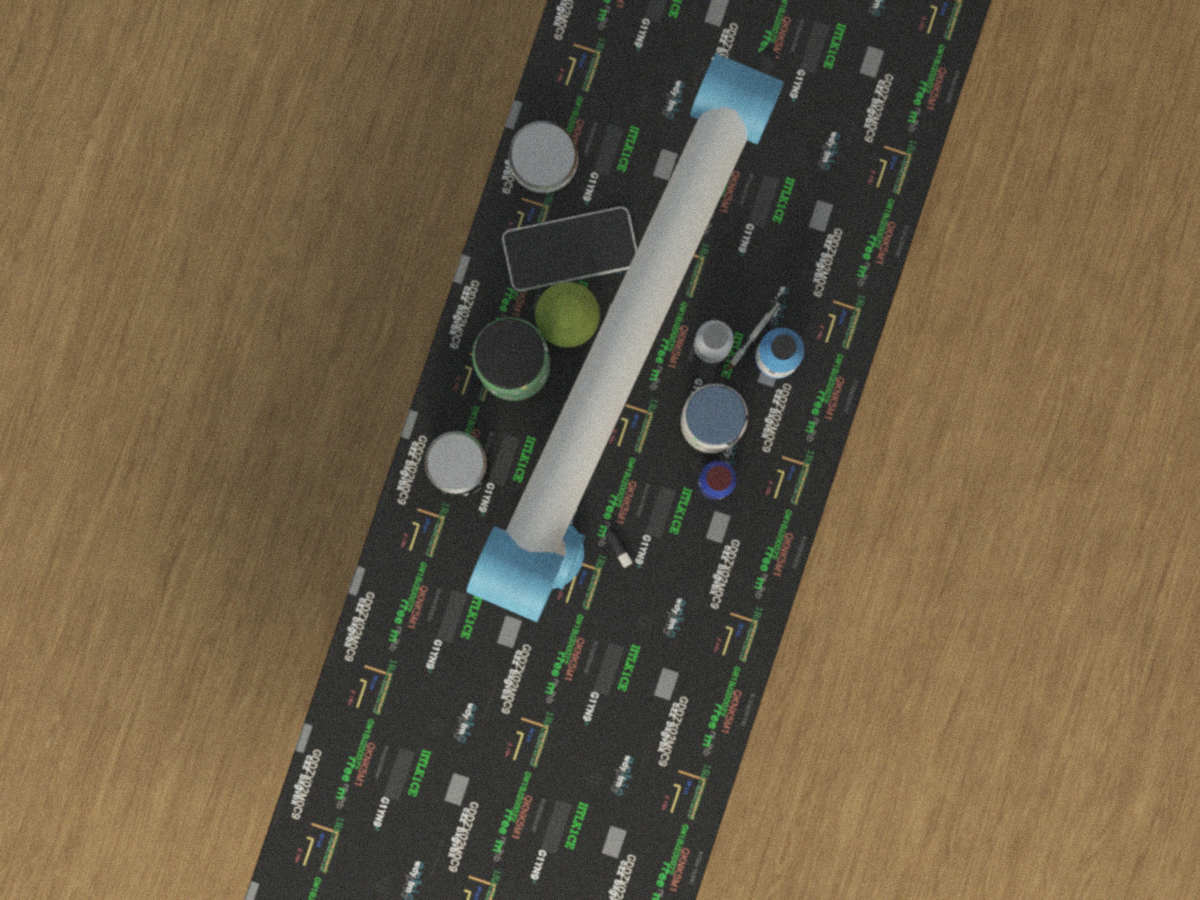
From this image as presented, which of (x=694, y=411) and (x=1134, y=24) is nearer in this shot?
(x=694, y=411)

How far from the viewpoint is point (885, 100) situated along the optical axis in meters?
3.435

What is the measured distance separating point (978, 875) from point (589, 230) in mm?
1433

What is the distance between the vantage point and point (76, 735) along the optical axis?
4338 mm

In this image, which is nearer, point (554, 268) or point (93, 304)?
point (554, 268)

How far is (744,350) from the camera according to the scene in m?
3.412

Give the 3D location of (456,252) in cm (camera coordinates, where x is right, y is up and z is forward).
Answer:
(-22.7, 31.2, 437.8)

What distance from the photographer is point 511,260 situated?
11.212 feet

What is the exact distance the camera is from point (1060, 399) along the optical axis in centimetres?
436.2

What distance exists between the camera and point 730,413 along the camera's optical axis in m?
3.291

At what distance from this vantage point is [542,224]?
3.420 metres

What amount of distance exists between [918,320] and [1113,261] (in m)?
0.322

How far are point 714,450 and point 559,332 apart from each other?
0.236 m

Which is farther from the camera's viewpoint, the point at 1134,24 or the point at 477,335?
the point at 1134,24

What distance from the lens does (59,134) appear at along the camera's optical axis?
4390mm

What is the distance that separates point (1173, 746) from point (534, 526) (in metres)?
1.970

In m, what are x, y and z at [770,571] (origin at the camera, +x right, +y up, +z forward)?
(0.209, -0.149, 3.404)
